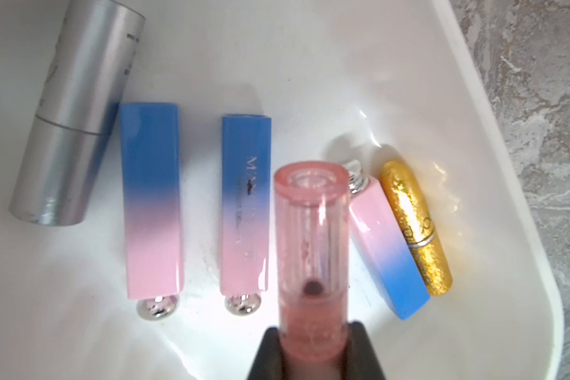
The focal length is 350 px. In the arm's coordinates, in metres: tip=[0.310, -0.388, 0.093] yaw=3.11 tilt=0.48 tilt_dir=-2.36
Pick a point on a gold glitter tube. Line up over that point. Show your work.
Gold glitter tube: at (400, 183)
Going straight down, the gripper lands at: (313, 339)
Offset right in the picture ≈ 0.063 m
Offset up in the picture ≈ 0.023 m
Picture right, in the arm's axes = (cos(yaw), sin(yaw)) = (cos(3.11), sin(3.11)) = (-1.000, 0.032)
Picture up, in the arm's axes = (-sin(yaw), cos(yaw)) = (-0.032, -1.000)
Move = offset right × picture right + offset up × picture up = 0.063 × (-1.000, 0.032) + 0.023 × (-0.032, -1.000) = (-0.064, -0.021) m
Target = tip + move = (0.310, -0.388) + (-0.064, -0.021) = (0.246, -0.409) m
Length of the move = √((-0.064)² + (-0.021)²) = 0.067 m
Already lined up (within 0.02 m)? 0.067 ≥ 0.02, so no
